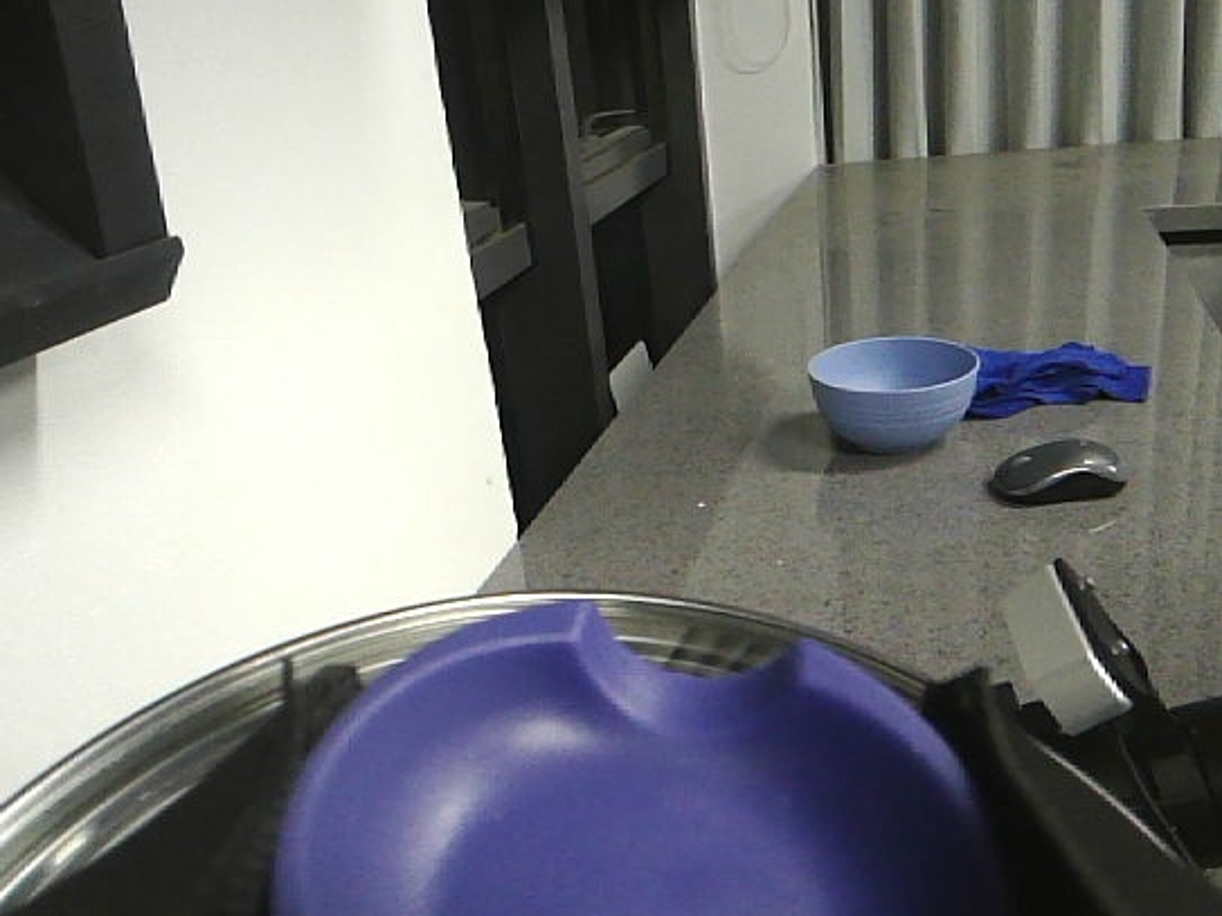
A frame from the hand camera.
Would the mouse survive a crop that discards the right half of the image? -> no
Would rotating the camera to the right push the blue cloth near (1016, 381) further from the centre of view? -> no
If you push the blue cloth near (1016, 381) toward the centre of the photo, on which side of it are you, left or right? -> right
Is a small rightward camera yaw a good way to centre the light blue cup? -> yes
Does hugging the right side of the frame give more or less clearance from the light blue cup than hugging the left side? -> less
